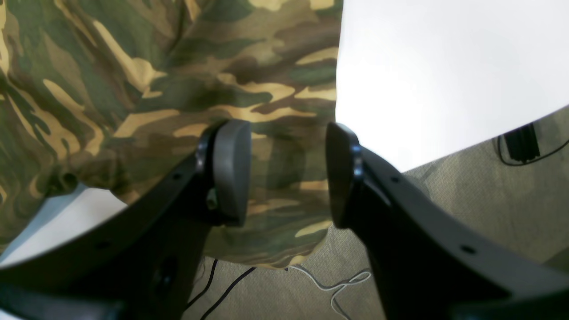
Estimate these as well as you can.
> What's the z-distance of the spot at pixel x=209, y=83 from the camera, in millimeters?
156 millimeters
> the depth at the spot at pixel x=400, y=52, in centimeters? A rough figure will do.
15 centimeters
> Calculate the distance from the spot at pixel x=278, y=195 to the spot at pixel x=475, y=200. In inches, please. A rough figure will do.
39 inches
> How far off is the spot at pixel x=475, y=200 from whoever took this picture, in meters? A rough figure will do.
0.88 meters
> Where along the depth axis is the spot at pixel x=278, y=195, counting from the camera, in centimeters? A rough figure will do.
17 centimeters
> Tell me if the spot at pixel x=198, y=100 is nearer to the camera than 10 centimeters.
no
